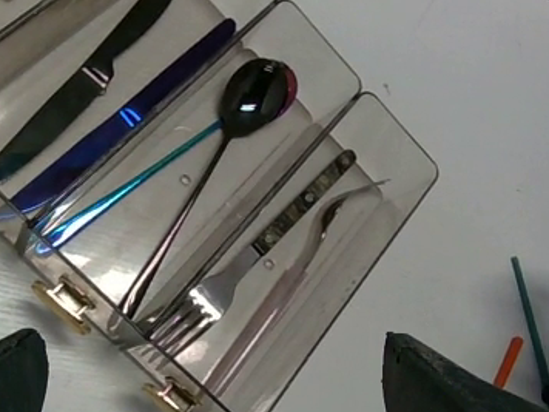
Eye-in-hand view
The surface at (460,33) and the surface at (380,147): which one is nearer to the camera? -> surface at (380,147)
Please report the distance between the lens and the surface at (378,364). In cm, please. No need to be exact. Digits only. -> 43
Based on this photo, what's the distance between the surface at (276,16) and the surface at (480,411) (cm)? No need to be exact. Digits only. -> 36
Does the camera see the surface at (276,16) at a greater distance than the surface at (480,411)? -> yes
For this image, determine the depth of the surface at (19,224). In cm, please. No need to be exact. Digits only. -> 29
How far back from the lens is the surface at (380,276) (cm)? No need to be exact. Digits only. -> 45
